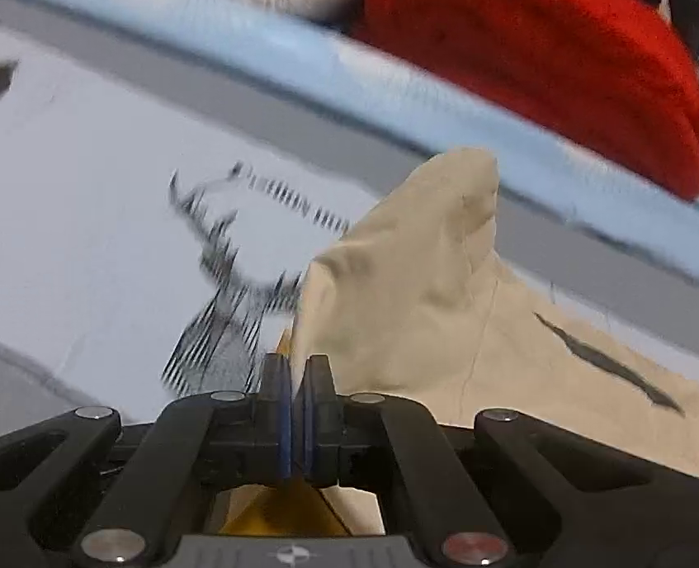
### what depth is the red cushion @ x=539, y=39 at
(in centimetres) Return JSON.
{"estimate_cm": 70.3}

### Guess how far pixel x=310, y=190 is from the lens. (in centimetres) Return JSON.
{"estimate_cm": 52.2}

### Compare the depth of pixel x=41, y=109 and pixel x=376, y=101; which is closer to the camera? Return JSON.
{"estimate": "pixel x=41, y=109"}

### How far does the camera sit from pixel x=251, y=59? (in centimetres) Return JSON.
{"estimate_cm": 63.3}

